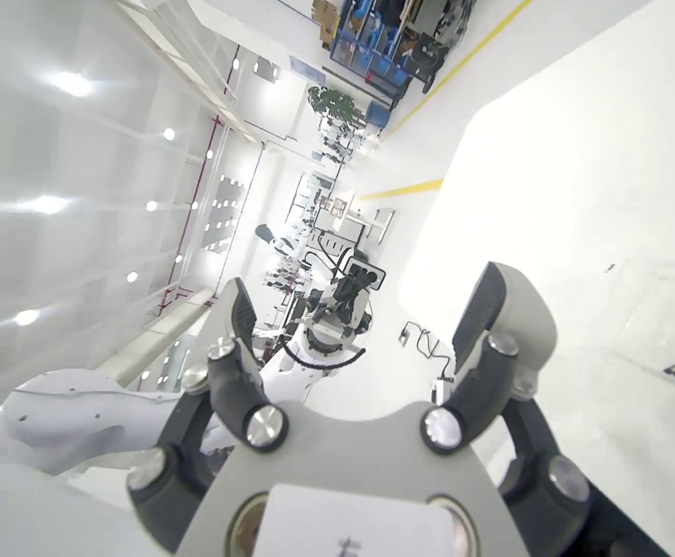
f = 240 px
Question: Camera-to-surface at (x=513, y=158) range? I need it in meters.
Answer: 0.47 m

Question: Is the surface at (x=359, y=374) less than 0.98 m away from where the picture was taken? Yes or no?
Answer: no

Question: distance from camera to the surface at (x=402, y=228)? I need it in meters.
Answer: 2.53 m

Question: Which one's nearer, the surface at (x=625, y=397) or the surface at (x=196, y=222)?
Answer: the surface at (x=625, y=397)

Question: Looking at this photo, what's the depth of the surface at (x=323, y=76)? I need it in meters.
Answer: 4.21 m

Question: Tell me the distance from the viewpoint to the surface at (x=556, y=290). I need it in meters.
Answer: 0.31 m

